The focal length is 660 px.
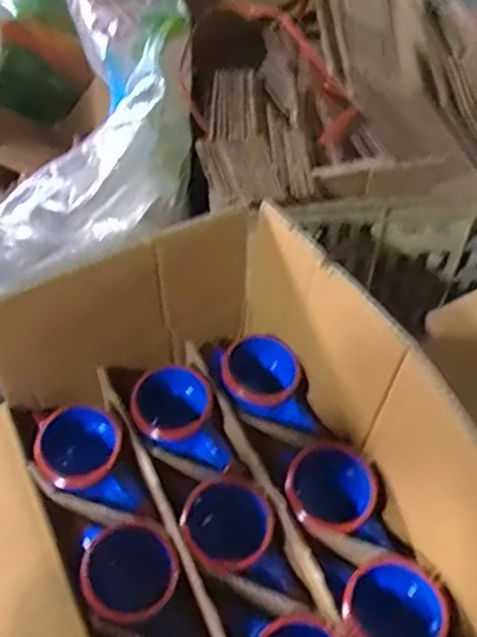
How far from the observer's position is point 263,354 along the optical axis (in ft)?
2.320

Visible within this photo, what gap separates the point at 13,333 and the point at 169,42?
370 millimetres

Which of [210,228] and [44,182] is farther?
[44,182]

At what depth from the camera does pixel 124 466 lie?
24.59 inches

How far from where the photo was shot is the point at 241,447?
63.8 centimetres

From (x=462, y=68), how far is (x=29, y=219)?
51.0cm

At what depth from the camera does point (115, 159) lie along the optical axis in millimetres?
725

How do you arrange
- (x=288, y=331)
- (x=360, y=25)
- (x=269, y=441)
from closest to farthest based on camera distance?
(x=269, y=441) < (x=288, y=331) < (x=360, y=25)

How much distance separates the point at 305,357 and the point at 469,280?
0.340m

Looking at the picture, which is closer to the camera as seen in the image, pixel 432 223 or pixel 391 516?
pixel 391 516

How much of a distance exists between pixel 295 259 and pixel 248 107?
0.714 ft

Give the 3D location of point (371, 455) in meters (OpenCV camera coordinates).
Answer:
(0.127, 0.130, 0.650)

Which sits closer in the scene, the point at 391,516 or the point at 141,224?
the point at 391,516

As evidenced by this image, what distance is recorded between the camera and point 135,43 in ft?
2.252

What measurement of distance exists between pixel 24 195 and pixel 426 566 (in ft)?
1.925

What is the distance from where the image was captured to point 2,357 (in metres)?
0.603

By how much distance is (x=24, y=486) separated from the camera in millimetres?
591

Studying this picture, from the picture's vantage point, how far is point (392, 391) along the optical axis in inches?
22.42

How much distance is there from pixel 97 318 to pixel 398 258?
432 mm

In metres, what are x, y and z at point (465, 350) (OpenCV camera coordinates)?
(0.251, 0.034, 0.750)

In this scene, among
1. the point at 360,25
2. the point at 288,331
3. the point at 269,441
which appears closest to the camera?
the point at 269,441

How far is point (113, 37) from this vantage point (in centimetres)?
67.6

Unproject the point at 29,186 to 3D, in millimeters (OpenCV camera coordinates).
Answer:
(-254, -160, 784)
